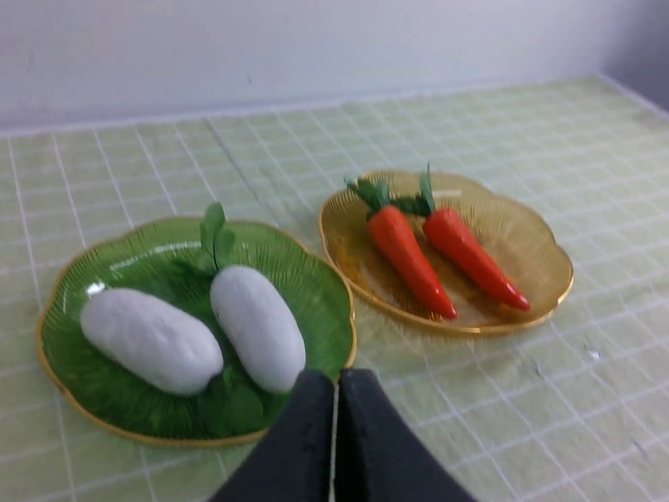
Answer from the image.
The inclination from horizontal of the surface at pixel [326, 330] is 43°.
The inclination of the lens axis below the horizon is 39°.
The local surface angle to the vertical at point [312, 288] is 46°.
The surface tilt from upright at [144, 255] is 56°.
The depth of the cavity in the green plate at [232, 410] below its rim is 4.1 cm.
